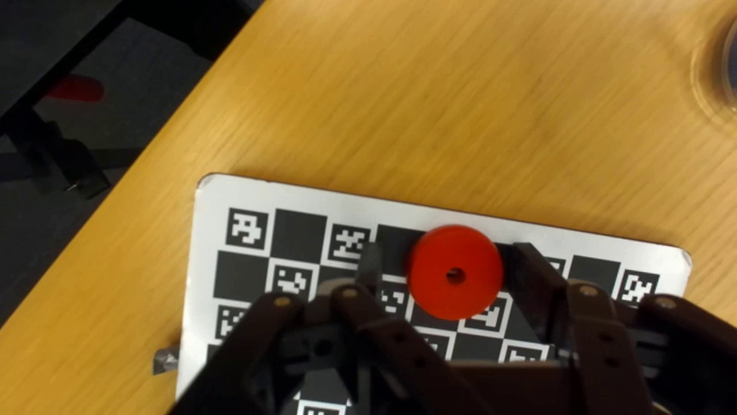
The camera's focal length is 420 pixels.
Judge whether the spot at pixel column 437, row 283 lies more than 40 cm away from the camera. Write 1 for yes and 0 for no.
0

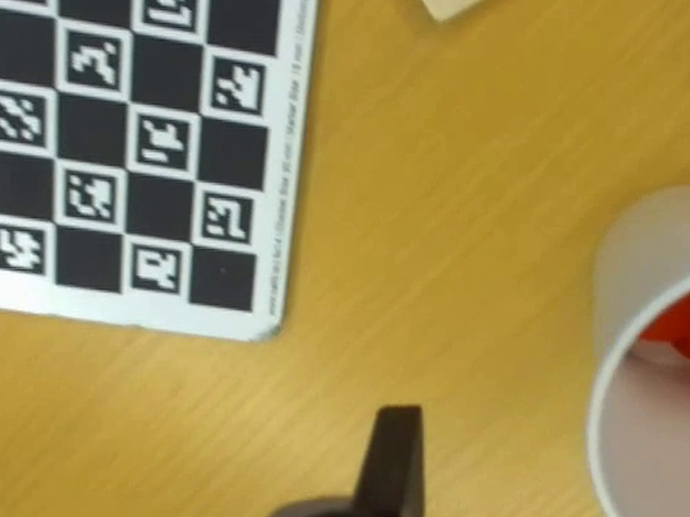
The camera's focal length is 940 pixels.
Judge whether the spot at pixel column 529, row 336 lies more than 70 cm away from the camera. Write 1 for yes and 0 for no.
0

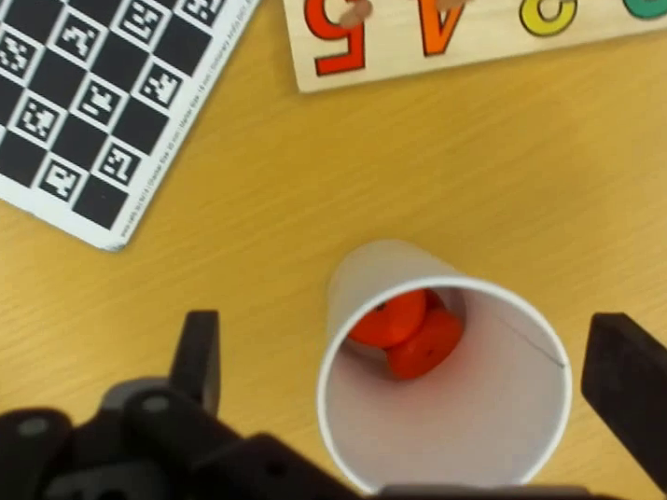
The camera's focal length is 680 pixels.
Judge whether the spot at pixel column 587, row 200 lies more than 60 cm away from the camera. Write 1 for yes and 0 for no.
0

